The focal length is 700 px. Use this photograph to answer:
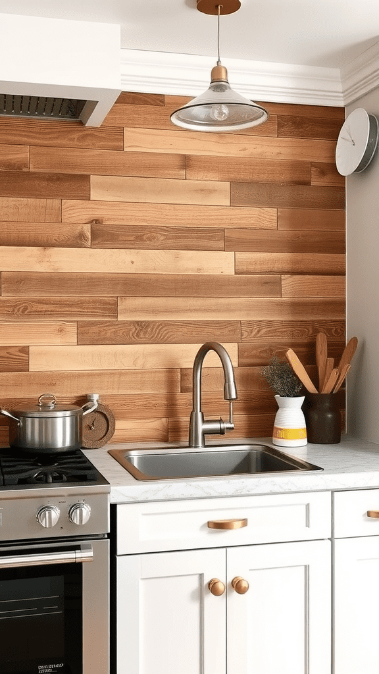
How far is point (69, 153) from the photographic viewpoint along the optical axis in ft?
8.30

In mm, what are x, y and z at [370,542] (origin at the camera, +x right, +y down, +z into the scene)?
(556, 629, 2135)

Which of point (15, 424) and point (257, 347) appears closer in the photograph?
point (15, 424)

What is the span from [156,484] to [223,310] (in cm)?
93

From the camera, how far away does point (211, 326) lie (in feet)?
8.81

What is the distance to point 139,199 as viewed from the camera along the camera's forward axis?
261 centimetres

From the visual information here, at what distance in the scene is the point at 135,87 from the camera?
2.57m

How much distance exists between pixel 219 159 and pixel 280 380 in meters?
0.88

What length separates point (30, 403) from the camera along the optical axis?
2498 millimetres

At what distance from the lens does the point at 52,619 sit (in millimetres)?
1874

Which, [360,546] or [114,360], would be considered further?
[114,360]

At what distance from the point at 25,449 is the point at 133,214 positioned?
96 cm

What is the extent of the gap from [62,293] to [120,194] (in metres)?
0.43

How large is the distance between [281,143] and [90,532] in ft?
5.51

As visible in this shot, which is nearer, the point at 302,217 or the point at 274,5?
the point at 274,5

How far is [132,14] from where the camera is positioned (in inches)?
86.7

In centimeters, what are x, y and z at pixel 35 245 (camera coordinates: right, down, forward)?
(-55, -33, 251)

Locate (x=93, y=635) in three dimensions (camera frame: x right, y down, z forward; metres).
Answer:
(-0.26, 0.81, 1.88)

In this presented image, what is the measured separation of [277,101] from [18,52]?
1.04 meters

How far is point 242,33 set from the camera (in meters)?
2.36

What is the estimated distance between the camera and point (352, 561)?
2121 mm
